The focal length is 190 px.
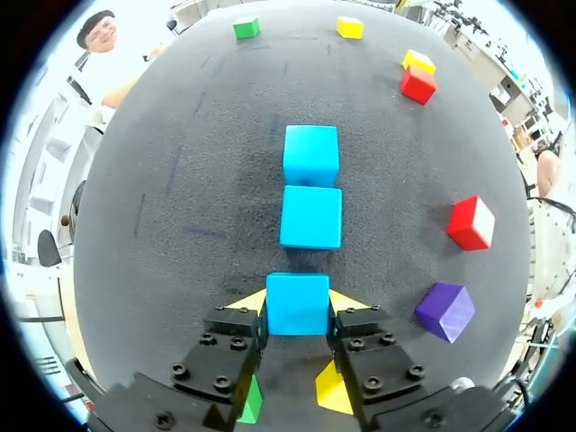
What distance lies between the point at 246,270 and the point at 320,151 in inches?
3.40

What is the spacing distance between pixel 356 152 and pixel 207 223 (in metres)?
0.121

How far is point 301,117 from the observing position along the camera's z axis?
0.456 feet

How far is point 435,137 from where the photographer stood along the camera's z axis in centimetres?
13.4

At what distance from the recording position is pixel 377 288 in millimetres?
113

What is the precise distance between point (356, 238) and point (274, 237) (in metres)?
0.053

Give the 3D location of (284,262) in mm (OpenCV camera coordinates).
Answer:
(-8, 27, 118)

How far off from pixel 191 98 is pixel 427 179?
24.4cm

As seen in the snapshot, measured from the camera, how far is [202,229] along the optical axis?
124 mm

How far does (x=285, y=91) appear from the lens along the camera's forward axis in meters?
0.146

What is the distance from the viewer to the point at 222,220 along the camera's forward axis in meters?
0.124

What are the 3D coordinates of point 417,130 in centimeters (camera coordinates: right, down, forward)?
(11.1, -8.3, 13.5)

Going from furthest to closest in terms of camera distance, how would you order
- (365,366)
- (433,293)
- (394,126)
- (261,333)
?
1. (394,126)
2. (433,293)
3. (261,333)
4. (365,366)

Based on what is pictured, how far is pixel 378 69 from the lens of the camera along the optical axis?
153 millimetres

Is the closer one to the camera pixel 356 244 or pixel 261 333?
pixel 261 333

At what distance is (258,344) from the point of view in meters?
0.070

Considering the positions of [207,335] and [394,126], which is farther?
[394,126]
